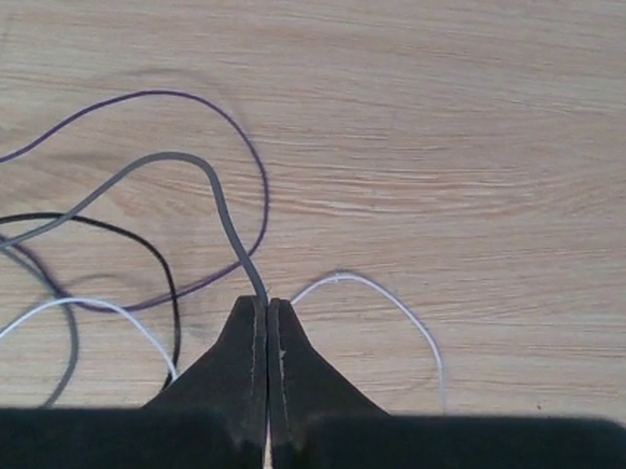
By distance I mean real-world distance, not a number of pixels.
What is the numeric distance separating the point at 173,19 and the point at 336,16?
84 mm

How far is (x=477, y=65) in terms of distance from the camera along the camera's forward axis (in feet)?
1.05

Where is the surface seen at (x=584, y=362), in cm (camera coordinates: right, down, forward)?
(15.1, 7.1, 32.4)

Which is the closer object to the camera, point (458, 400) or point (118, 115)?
point (118, 115)

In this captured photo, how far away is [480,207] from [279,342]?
9.15 inches

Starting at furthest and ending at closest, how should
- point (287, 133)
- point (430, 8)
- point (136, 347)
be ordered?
point (430, 8)
point (287, 133)
point (136, 347)

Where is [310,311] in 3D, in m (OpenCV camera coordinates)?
(-0.001, 0.039, 0.293)

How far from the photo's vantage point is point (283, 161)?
294 millimetres

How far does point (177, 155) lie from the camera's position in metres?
0.28

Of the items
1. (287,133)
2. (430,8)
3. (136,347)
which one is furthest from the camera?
(430,8)

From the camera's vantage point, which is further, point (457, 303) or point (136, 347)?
point (457, 303)

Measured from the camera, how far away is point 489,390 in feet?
1.02

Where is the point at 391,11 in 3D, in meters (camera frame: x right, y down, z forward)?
(0.042, -0.119, 0.310)

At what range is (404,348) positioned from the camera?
0.30m

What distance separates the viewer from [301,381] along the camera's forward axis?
0.292ft

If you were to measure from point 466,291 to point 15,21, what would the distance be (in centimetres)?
26.4

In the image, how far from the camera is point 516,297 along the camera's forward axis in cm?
31.7

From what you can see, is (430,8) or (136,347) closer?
(136,347)

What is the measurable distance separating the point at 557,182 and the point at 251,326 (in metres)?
0.26

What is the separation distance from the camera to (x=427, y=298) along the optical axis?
1.006 ft

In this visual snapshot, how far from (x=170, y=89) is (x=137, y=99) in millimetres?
17

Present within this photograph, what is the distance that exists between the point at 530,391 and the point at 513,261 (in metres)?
0.07

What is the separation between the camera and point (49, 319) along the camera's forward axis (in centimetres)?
26.5
